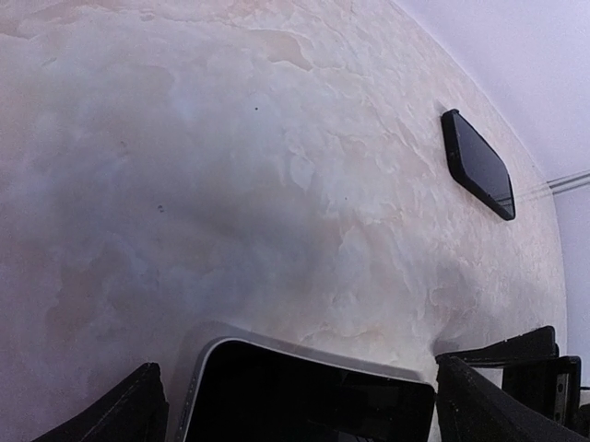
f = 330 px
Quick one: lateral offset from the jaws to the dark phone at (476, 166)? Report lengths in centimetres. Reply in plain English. The sideways correction needed to align the end effector with the dark phone at (476, 166) is 16.8 cm right.
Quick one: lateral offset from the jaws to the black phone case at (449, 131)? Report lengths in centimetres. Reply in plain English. The sideways correction needed to align the end effector with the black phone case at (449, 131) is 13.8 cm right.
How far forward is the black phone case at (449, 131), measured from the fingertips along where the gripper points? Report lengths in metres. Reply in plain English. Counting only the direction the gripper points, the black phone case at (449, 131) is ahead of the jaw tips by 0.210 m.
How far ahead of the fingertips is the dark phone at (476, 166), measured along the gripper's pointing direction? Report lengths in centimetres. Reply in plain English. To be level with the dark phone at (476, 166), the gripper must still advance 20.2 cm.
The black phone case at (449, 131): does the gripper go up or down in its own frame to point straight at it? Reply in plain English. In the tool frame, the vertical direction toward the black phone case at (449, 131) is up.
